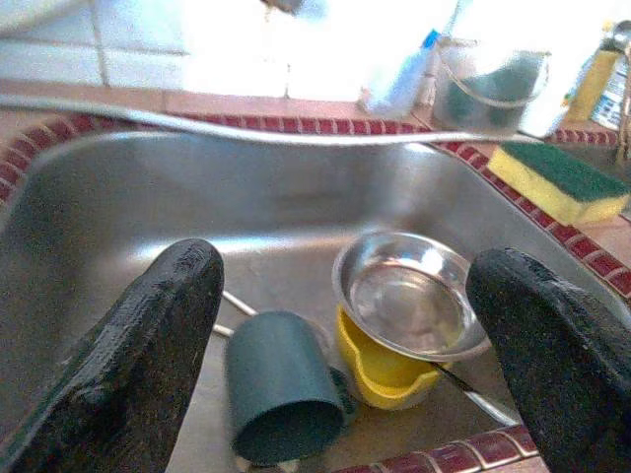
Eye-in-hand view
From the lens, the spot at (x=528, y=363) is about 7.9 centimetres away.
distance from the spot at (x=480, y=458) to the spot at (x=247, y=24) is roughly 40.9 centimetres
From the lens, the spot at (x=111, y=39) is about 37.1 centimetres away.
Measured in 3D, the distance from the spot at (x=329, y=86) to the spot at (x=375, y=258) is 21.7 centimetres.
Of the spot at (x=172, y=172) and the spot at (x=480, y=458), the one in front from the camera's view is the spot at (x=480, y=458).
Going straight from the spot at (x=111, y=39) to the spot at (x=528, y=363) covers 43.0 centimetres.
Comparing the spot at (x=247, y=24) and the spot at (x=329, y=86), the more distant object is the spot at (x=329, y=86).
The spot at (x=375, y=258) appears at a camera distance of 36.8 centimetres.
